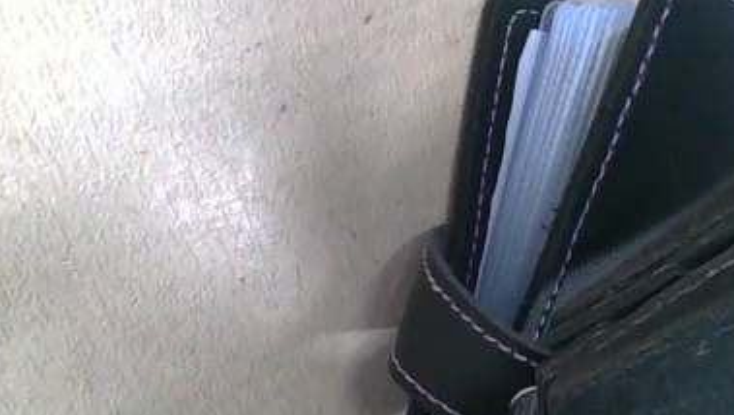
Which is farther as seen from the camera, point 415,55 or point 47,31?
point 415,55

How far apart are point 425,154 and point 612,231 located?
0.036m

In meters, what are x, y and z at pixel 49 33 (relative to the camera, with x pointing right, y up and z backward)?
(-0.040, 0.022, -0.118)

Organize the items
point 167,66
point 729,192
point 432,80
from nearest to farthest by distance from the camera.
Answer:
point 729,192, point 167,66, point 432,80

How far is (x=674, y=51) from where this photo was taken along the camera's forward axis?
0.453 feet

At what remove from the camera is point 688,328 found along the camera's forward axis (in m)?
0.095

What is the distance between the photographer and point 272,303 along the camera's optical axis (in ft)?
0.464

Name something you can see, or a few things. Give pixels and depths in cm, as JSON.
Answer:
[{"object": "stitched strap", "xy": [452, 348], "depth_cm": 13.0}, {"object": "card holder", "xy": [702, 94], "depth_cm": 14.3}]

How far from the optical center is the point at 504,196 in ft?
0.483

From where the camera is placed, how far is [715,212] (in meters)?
0.101

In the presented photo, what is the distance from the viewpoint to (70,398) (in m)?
0.129

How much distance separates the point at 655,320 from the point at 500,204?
0.052m

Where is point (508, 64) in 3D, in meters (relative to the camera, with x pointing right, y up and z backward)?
(0.025, 0.025, -0.147)

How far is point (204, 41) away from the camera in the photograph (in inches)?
5.00

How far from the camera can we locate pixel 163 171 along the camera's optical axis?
0.420 ft

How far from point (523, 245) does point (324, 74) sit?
0.045 meters

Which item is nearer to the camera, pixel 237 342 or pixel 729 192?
pixel 729 192
